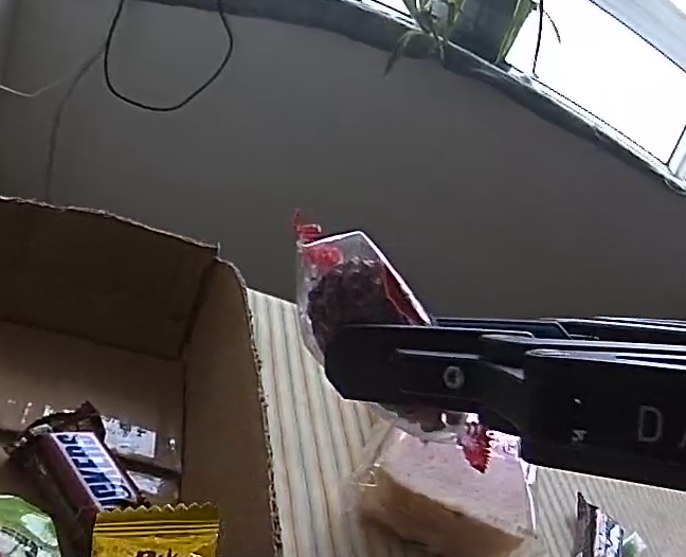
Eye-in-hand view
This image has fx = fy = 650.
The camera sees pixel (224, 349) at a depth of 270 mm.
Of pixel (223, 207) and pixel (587, 316), the one with the larger depth is pixel (587, 316).
When pixel (551, 358) and pixel (56, 369) are compared by camera distance, the farther is pixel (56, 369).
Looking through the camera, pixel (380, 550) is about 273 mm away.
